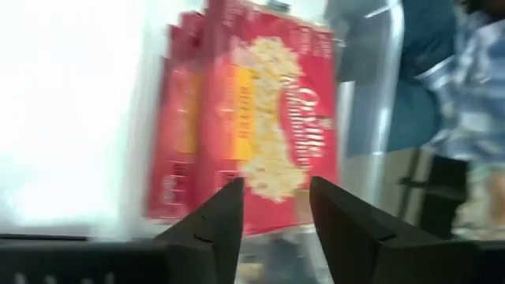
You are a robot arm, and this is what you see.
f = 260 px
you're the gripper. is the red bags at pixel (260,118) less than 19 centimetres from your fingertips? Return JSON.
Answer: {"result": true}
